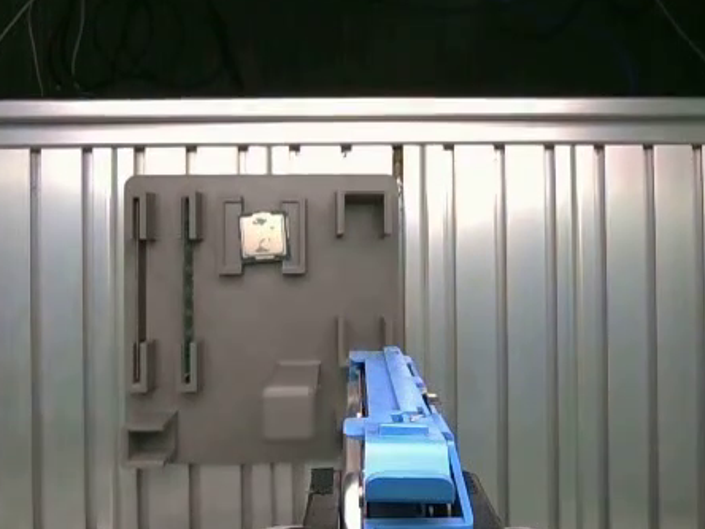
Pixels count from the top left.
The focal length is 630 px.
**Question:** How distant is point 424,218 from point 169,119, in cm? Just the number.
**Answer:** 21.3

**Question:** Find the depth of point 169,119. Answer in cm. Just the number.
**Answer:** 48.6

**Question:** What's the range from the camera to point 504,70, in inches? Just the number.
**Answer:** 53.0

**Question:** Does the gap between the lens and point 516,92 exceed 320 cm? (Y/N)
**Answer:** N

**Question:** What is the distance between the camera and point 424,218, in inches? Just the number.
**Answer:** 19.3

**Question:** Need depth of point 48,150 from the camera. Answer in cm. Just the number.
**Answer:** 48.2

